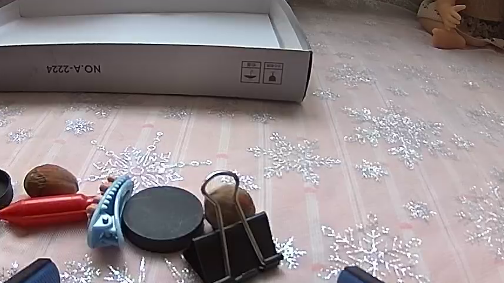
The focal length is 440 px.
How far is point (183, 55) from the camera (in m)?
0.264
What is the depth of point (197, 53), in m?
0.263
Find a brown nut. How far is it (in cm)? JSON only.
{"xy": [48, 179], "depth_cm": 18.1}
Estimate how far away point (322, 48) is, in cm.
37.8
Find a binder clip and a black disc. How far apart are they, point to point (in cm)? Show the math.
Binder clip: pixel (228, 256), depth ≈ 15.9 cm
Black disc: pixel (163, 218), depth ≈ 17.4 cm
Offset across the image ≈ 2.8 cm
Depth offset = 17.4 − 15.9 = 1.5 cm
Straight-line distance = √(offset across the image² + depth offset²) = √(2.8² + 1.5²) = 3.2 cm
